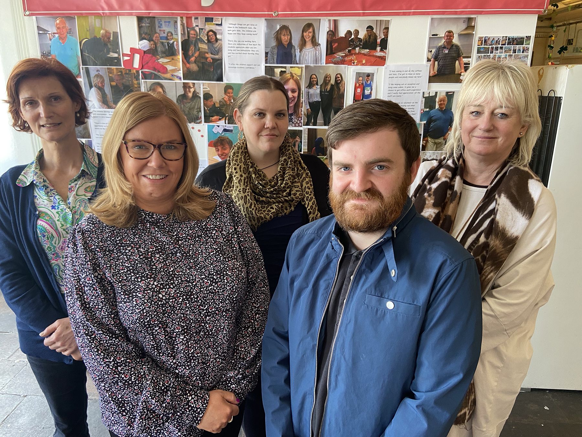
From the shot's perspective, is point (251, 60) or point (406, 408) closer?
point (406, 408)

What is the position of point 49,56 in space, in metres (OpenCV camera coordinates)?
(-1.53, -1.03, 2.48)

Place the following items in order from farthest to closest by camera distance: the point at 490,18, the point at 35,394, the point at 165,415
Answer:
the point at 35,394
the point at 490,18
the point at 165,415

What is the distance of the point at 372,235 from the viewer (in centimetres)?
113

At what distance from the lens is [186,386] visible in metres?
1.27

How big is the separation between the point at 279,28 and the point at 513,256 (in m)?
1.81

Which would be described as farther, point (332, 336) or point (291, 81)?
point (291, 81)

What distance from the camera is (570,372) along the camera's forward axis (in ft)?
8.70

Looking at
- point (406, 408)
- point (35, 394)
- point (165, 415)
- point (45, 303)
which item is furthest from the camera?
point (35, 394)

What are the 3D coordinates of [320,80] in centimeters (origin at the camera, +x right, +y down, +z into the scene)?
(18, -85, 242)

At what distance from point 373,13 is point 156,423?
228 cm

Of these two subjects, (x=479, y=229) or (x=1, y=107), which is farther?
(x=1, y=107)

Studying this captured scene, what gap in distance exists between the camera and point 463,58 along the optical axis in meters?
2.29

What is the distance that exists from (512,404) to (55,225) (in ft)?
6.03

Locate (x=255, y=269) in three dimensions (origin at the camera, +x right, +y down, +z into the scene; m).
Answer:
(-0.13, 0.19, 1.47)

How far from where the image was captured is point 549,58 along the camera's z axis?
5.60m

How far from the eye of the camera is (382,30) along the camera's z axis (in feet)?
7.55

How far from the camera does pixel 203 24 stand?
2373mm

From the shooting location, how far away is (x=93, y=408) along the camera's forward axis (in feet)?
8.25

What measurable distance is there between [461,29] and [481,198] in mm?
1298

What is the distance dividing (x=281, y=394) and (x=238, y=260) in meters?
0.46

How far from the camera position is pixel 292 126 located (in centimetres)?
253

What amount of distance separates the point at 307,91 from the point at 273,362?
5.67 feet
